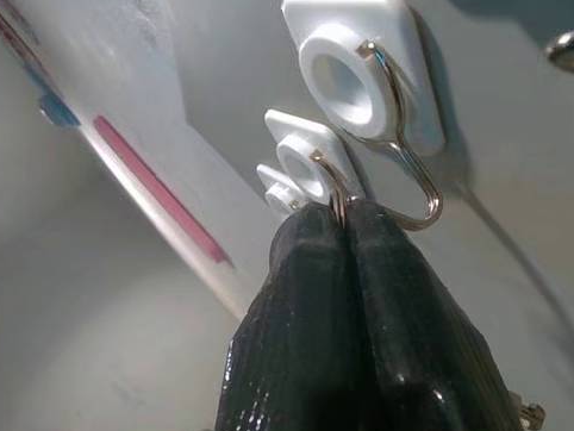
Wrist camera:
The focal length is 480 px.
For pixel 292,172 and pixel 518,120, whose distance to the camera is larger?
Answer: pixel 292,172
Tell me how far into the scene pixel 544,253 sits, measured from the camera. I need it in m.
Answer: 0.110
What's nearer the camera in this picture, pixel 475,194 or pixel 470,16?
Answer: pixel 470,16
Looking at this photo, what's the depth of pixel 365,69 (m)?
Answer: 0.102
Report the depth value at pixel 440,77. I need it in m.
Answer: 0.099
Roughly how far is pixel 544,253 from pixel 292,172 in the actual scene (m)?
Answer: 0.097
